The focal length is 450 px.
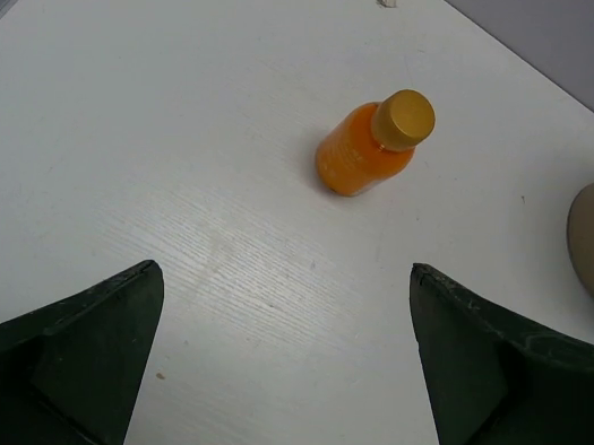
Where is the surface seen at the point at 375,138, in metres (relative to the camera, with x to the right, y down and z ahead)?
(0.059, -0.064, 0.334)

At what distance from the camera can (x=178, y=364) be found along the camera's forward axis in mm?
343

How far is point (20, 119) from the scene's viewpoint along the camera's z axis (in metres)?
0.343

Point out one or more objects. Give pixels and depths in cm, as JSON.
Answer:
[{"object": "short orange bottle", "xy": [371, 147], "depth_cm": 33.7}]

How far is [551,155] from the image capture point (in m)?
0.510

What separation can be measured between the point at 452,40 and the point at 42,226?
1.488 feet

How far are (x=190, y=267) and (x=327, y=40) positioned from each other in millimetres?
264

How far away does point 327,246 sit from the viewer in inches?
15.79

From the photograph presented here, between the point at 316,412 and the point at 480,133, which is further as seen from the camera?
the point at 480,133

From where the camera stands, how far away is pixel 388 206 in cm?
42.9

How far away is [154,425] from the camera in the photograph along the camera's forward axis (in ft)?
1.079

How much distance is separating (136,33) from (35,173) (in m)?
0.149

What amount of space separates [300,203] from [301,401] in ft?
0.553

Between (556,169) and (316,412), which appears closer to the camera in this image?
(316,412)

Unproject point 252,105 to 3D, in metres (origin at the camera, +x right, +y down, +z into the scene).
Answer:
(-0.040, -0.107, 0.406)

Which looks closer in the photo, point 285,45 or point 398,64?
point 285,45

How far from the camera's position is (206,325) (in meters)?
0.355

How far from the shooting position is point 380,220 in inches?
16.67
